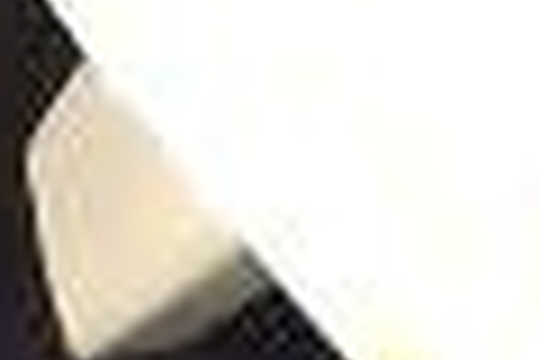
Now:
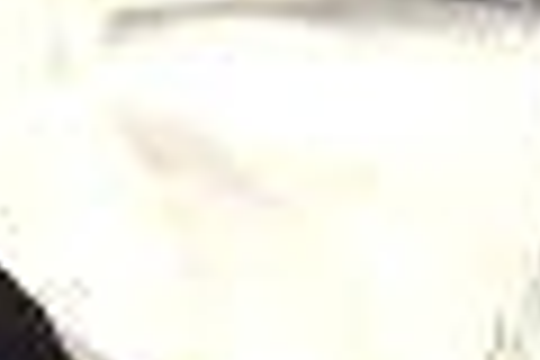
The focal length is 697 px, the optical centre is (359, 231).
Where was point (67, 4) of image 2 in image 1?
out of view
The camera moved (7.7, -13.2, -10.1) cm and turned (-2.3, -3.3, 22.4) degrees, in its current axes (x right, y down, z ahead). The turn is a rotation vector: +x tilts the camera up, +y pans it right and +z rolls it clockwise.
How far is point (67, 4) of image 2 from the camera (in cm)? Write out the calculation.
Match in image 1: out of view, so can't triangulate
Estimated depth ≈ 41.8 cm
